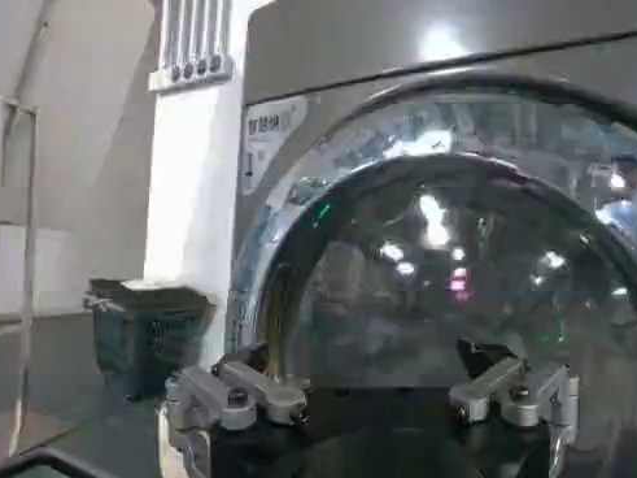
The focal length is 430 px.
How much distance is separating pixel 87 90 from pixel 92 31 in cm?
19.9

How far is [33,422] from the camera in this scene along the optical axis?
1.363m

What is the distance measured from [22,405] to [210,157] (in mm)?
1167

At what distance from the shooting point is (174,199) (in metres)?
2.061

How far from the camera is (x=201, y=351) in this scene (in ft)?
6.092

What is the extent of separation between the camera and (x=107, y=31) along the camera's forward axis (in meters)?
1.604

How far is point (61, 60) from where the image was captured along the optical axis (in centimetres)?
148.1

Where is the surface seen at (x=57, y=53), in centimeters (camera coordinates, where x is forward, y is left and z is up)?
(146.7, 85.4, 60.5)

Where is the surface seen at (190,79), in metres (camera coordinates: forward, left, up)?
(2.082, 0.604, 0.749)

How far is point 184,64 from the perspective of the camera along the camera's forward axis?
2.099 metres

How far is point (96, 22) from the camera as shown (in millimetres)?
1563

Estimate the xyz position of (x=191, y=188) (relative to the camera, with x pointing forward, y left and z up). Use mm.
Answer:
(2025, 583, 229)

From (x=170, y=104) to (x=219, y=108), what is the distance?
12.45 inches

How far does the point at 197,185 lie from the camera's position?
2.012m

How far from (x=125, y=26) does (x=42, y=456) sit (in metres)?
1.475

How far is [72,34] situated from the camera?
1493 mm
